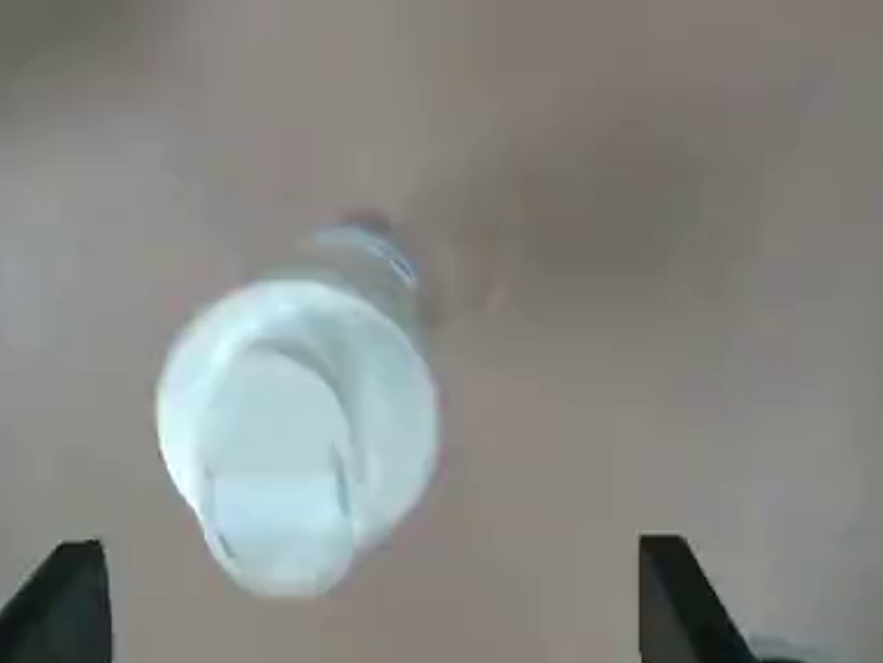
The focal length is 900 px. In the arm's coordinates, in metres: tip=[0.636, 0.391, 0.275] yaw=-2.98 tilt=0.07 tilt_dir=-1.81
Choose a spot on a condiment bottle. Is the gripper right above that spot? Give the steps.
Condiment bottle: pixel (300, 419)
Where the gripper would land: (391, 418)
Gap right in the image ~ -0.022 m
Gap up in the image ~ 0.005 m
Image right, in the arm's axes = (cos(yaw), sin(yaw)) = (cos(-2.98), sin(-2.98)) = (-0.987, -0.161)
Image up, in the arm's axes = (-sin(yaw), cos(yaw)) = (0.161, -0.987)
Move = gap right * image right + gap up * image up = -0.022 * (-0.987, -0.161) + 0.005 * (0.161, -0.987) = (0.023, -0.001) m
Goal = tip + move = (0.636, 0.391) + (0.023, -0.001) = (0.659, 0.390) m
Length of the move = sqrt(0.023**2 + (-0.001)**2) = 0.023 m
Lined up (within 0.02 m)? 0.023 >= 0.02, so no
